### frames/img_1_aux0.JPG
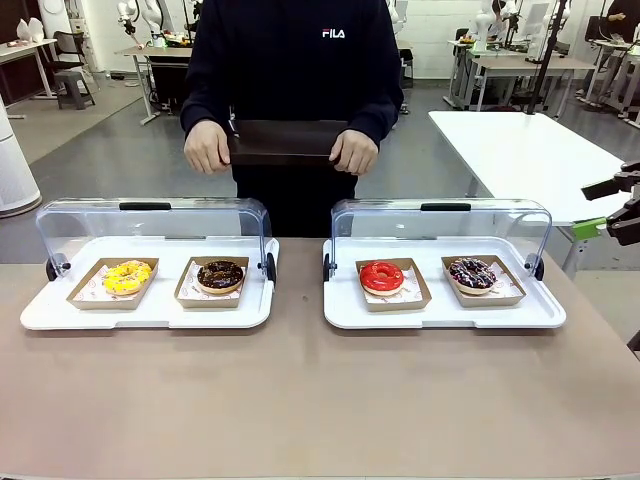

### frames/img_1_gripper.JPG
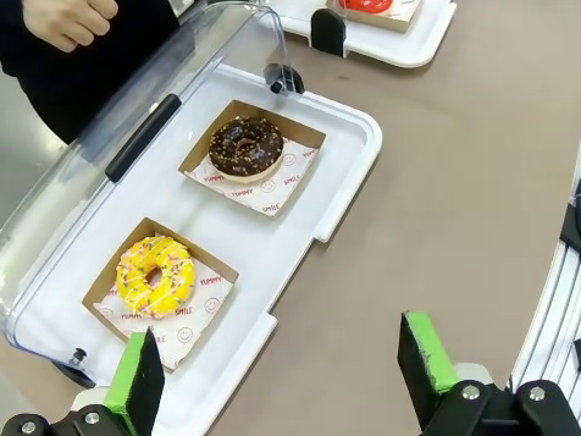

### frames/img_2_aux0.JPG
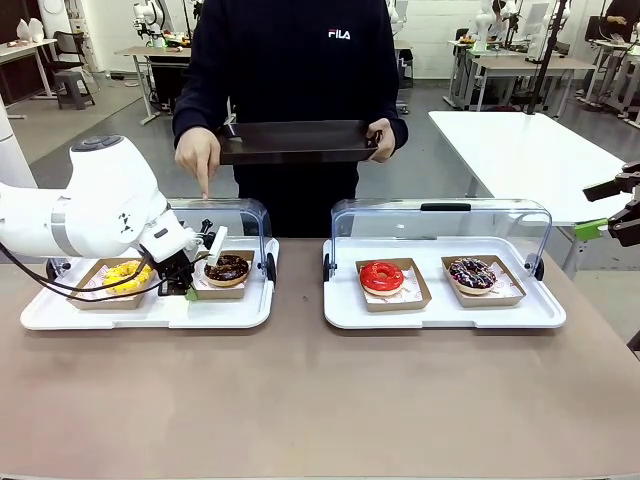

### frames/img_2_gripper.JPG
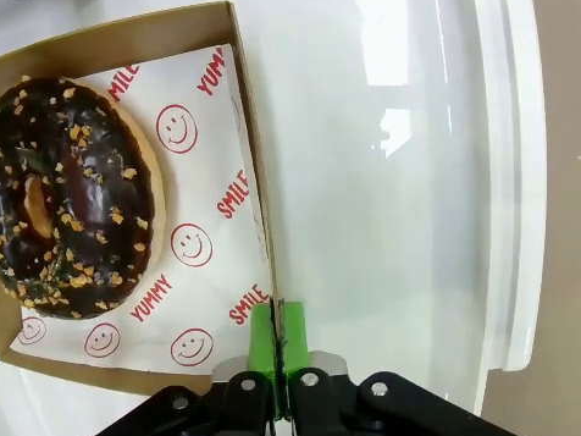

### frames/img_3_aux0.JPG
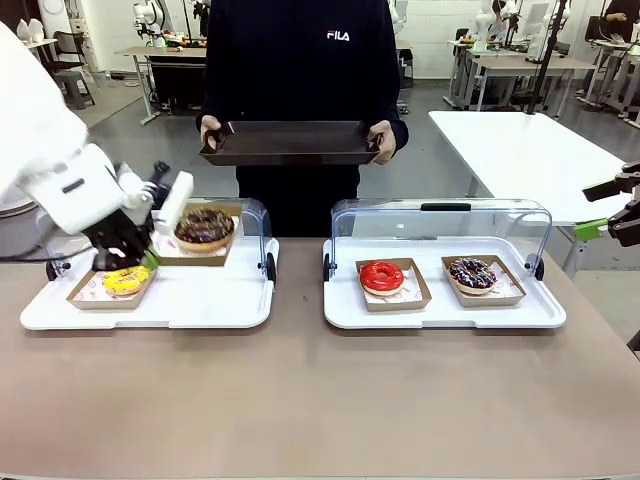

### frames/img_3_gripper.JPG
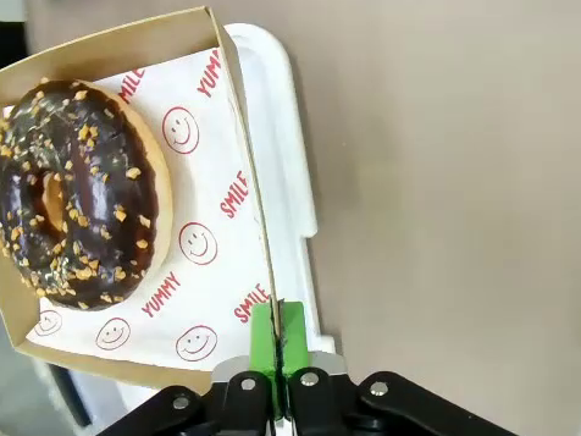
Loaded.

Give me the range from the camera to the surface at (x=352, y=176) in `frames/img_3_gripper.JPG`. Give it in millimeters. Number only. 358
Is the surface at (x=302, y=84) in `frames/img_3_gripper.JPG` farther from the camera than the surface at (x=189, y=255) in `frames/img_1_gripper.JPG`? No.
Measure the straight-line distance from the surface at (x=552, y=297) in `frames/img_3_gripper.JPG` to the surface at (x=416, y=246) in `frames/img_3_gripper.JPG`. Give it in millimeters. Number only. 129
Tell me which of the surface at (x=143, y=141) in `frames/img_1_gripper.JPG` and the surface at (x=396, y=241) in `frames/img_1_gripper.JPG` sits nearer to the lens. surface at (x=143, y=141) in `frames/img_1_gripper.JPG`
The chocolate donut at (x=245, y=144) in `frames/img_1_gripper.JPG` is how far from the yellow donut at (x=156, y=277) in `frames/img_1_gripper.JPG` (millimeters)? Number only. 193
